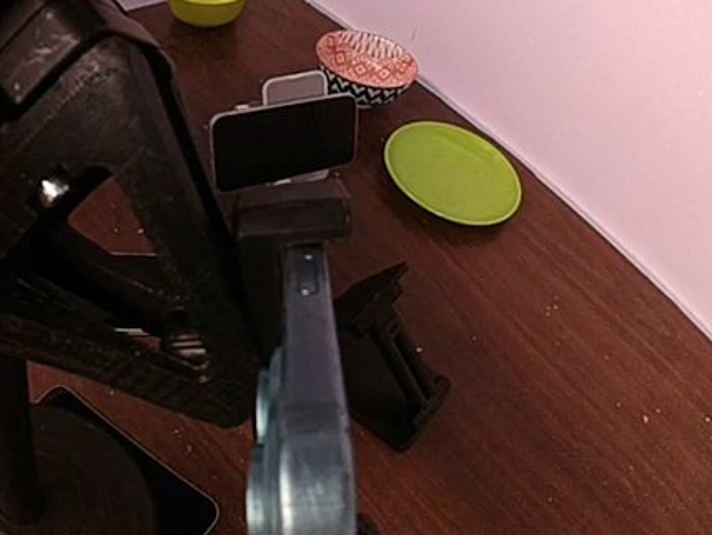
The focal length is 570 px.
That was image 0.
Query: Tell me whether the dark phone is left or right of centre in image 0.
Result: left
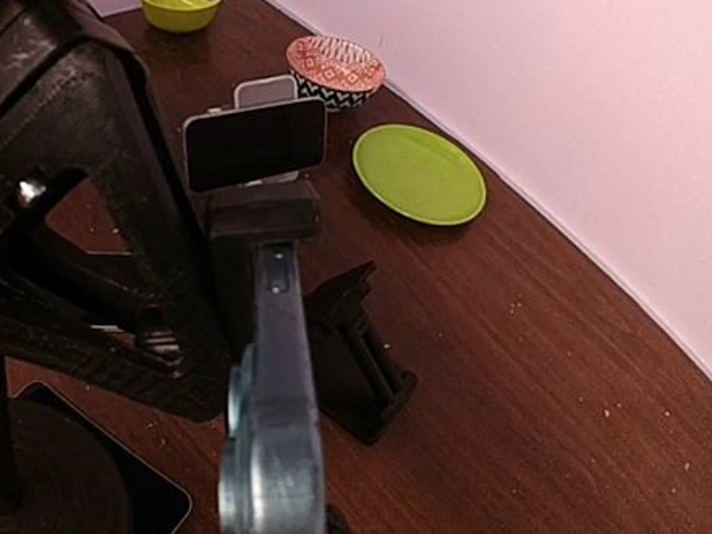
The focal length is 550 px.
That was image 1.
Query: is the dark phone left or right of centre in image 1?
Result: left
